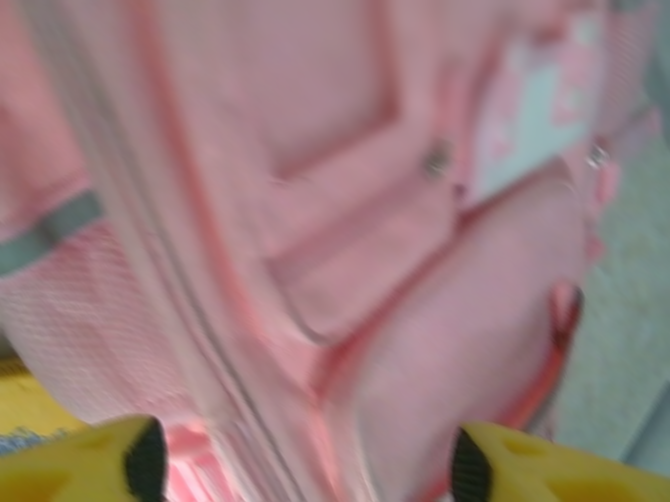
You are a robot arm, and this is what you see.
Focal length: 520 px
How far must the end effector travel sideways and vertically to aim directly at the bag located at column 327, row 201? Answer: Correction is 6 millimeters right and 14 millimeters up.
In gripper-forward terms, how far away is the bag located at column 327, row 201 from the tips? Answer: Approximately 92 millimeters.
